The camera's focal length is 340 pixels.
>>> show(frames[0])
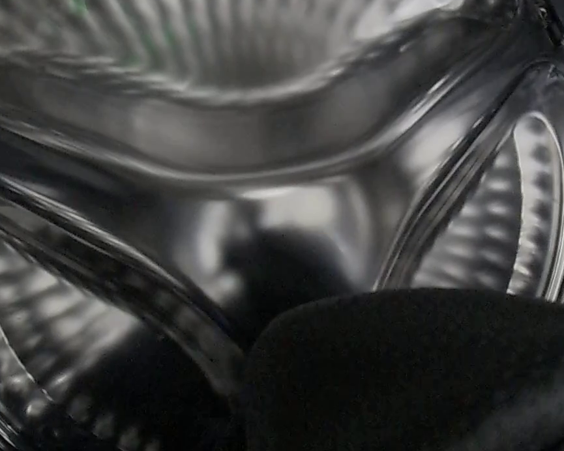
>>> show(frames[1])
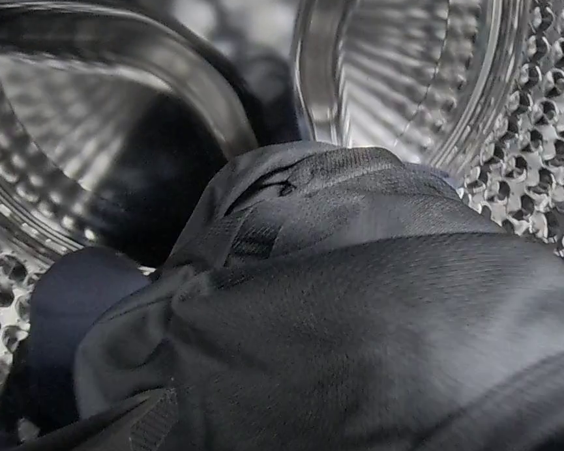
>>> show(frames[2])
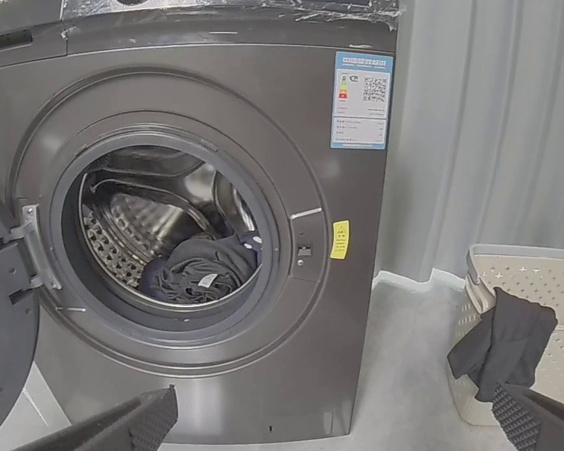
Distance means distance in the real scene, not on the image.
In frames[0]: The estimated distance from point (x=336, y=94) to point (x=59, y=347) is 20.3 cm.
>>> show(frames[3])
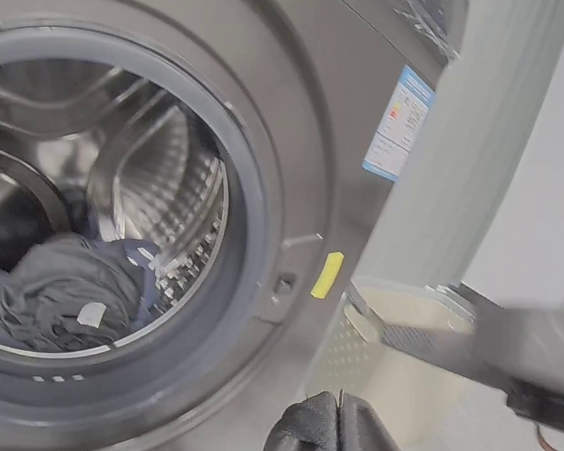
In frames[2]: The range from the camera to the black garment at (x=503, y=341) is 46.8 cm.
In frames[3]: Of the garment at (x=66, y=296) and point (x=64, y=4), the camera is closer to point (x=64, y=4).
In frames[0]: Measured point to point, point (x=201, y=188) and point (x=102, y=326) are 9.4 cm apart.
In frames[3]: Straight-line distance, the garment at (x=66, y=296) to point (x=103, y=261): 6.3 cm.
